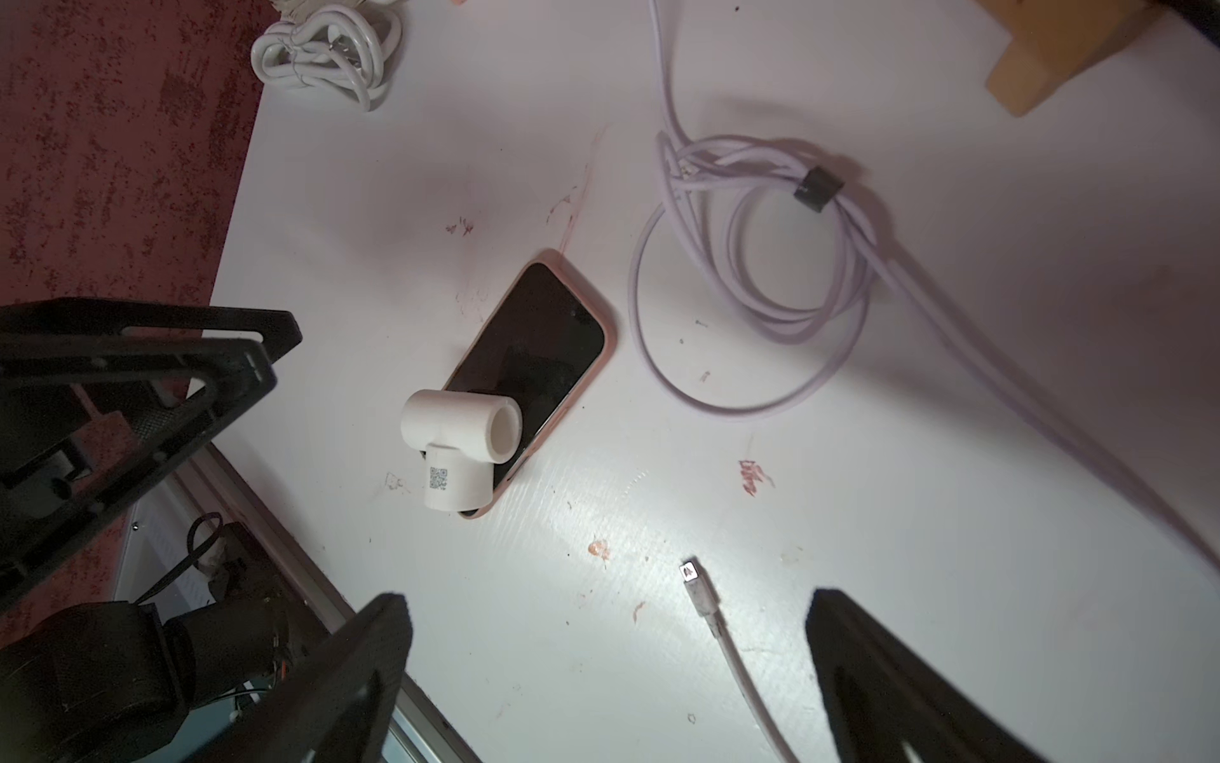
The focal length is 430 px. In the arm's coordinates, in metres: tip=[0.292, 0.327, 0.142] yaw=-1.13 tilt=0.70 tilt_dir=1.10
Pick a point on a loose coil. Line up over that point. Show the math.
Loose coil: at (779, 264)
Where the gripper would land: (726, 504)
Error right in the picture ≈ 0.026 m
Error up in the picture ≈ 0.107 m
Picture right, in the arm's axes = (cos(yaw), sin(yaw)) = (cos(-1.13), sin(-1.13)) = (0.427, -0.904)
Picture up, in the arm's axes = (-sin(yaw), cos(yaw)) = (0.904, 0.427)
Move = error right * picture right + error up * picture up = 0.026 * (0.427, -0.904) + 0.107 * (0.904, 0.427) = (0.108, 0.022) m
Target = tip + move = (0.292, 0.327) + (0.108, 0.022) = (0.400, 0.349) m
Distance to move = sqrt(0.108^2 + 0.022^2) = 0.110 m
Already lined up (within 0.02 m)? 0.110 >= 0.02, so no
